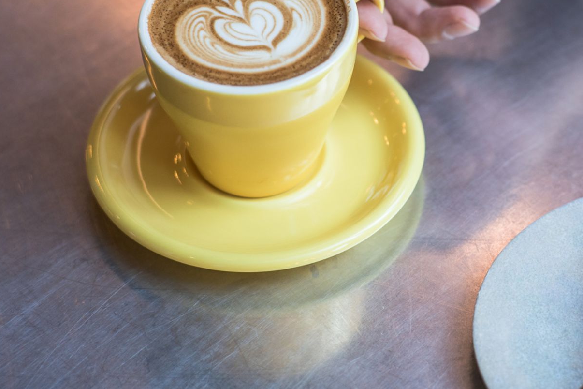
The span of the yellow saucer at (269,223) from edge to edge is 15 centimeters.
